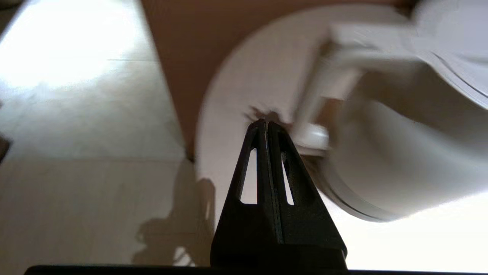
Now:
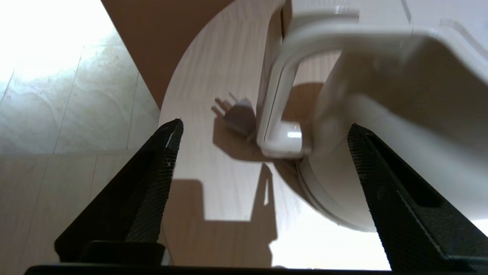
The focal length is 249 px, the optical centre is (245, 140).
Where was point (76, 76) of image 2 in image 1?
[97, 87]
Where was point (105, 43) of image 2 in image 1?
[127, 58]
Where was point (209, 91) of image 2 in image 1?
[242, 101]
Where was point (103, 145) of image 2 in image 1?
[118, 152]
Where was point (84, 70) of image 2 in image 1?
[105, 82]
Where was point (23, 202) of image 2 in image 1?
[38, 202]
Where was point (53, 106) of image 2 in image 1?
[74, 113]
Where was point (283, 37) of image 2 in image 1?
[324, 57]
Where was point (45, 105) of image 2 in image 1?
[66, 112]
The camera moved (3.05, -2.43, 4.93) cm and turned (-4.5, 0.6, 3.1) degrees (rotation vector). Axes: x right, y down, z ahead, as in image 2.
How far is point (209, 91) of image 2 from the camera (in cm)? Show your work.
Same point in image 1: (242, 101)
Lens distortion: small
Without the rotation = (242, 101) rotated by (4.5, -0.6, -3.1) degrees = (237, 81)
Parallax in x = 237 − 209 = 28 px
Pixels from centre = 237 − 245 = -8 px
Depth = (focal length × move right − pixels from centre × move ahead) / parallax = (249 × 3.05 − (-8) × 4.93) / 28 = (759.45 − (-39.44)) / 28 = 798.89 / 28 = 28.5 cm
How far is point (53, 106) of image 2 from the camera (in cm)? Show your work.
Same point in image 1: (74, 113)
Lens distortion: small
Without the rotation = (74, 113) rotated by (4.5, -0.6, -3.1) degrees = (67, 102)
Parallax in x = 67 − 53 = 14 px
Pixels from centre = 67 − 245 = -178 px
Depth = (focal length × move right − pixels from centre × move ahead) / parallax = (249 × 3.05 − (-178) × 4.93) / 14 = (759.45 − (-877.54)) / 14 = 1636.99 / 14 = 116.9 cm
